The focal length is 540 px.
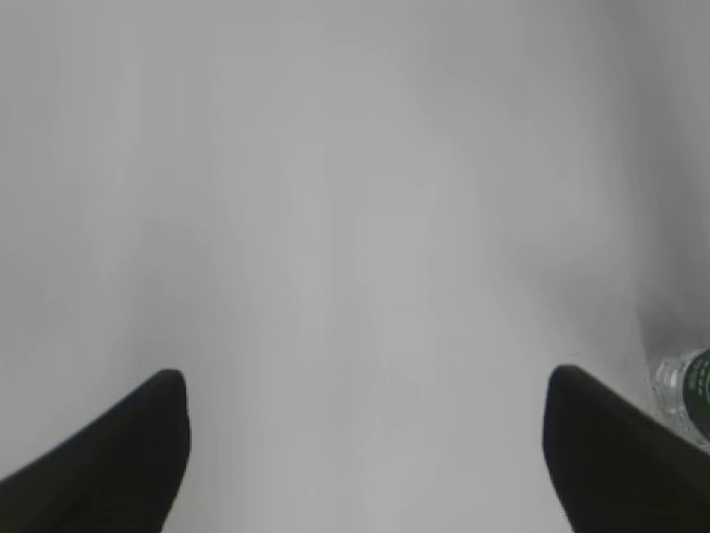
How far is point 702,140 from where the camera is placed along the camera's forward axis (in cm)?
40.2

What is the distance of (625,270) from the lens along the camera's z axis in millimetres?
366

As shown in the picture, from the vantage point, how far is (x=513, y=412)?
33.3cm

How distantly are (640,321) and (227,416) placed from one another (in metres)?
0.267

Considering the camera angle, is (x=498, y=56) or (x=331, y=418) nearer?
(x=331, y=418)

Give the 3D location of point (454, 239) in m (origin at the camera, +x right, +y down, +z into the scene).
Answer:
(0.065, -0.006, 0.360)

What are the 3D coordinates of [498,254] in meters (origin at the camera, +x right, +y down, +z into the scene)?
(0.095, 0.004, 0.360)

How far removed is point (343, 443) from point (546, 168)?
22.9 cm

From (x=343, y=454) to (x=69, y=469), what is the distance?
260 millimetres

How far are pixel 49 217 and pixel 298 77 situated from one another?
185 millimetres

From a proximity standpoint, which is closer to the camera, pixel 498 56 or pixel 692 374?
pixel 692 374

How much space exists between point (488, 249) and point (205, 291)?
183 millimetres

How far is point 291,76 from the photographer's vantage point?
381mm

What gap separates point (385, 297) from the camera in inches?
13.58

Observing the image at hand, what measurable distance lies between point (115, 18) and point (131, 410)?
1.205 feet

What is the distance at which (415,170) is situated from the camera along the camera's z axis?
0.371 m

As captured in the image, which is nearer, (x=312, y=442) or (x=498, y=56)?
(x=312, y=442)

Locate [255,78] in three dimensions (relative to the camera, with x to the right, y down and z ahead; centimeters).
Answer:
(-6.9, -11.7, 37.8)

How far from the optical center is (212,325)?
0.330m

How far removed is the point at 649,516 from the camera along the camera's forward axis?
7.8 cm

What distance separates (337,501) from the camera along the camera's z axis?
0.310 m
